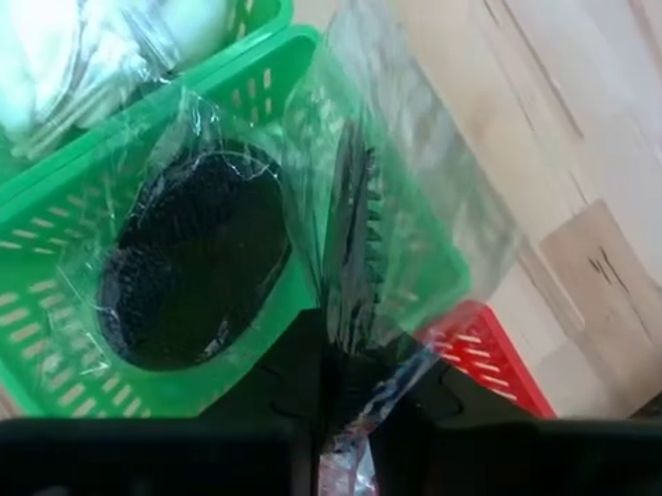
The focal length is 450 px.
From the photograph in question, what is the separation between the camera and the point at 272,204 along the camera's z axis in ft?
0.547

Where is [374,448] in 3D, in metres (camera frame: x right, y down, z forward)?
(0.008, 0.038, 0.085)

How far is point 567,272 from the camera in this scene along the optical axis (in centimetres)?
24.1

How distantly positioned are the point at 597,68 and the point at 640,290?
0.119 m

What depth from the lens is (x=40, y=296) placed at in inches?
6.67

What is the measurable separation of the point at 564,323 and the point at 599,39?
0.149 m

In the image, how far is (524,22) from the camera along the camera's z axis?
0.767 ft

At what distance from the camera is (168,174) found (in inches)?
5.69

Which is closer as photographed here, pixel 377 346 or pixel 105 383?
pixel 377 346

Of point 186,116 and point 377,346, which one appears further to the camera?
point 186,116

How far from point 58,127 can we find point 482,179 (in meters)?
0.191

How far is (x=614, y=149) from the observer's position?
0.245 metres

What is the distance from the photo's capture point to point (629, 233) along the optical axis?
248mm

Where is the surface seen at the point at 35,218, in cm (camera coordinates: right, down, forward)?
(-10.2, -1.0, 14.6)

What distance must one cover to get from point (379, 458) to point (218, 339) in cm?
11.1

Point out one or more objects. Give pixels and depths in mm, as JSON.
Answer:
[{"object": "green basket", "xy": [10, 298], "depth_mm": 154}]

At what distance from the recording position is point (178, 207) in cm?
14.8

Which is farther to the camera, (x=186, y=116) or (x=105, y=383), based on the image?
(x=105, y=383)
